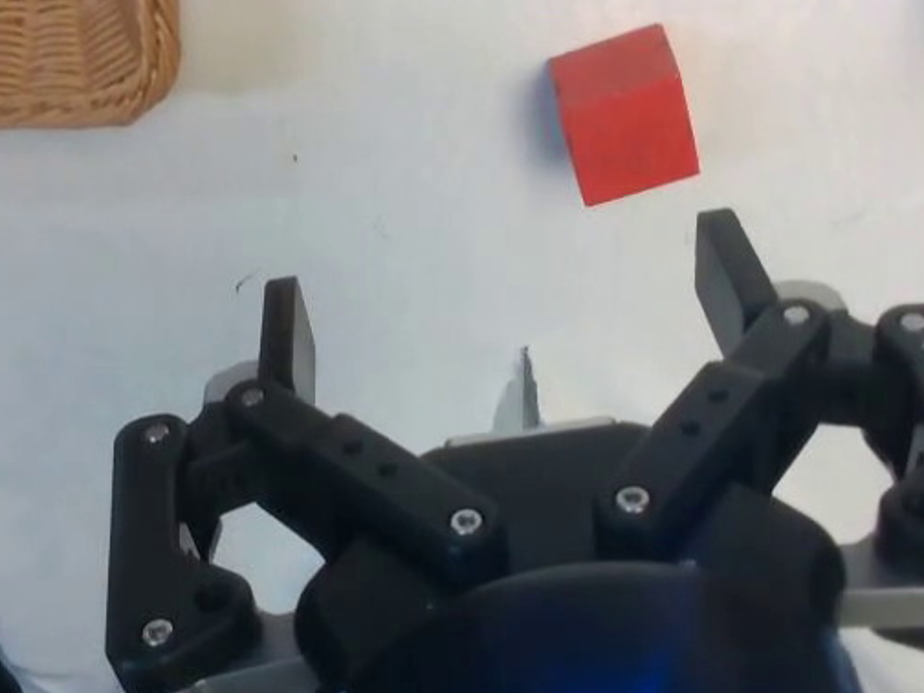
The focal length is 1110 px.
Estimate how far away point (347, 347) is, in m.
0.614
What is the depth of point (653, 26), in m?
0.480
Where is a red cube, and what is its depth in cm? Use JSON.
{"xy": [618, 87], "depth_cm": 45.4}
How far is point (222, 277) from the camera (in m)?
0.585
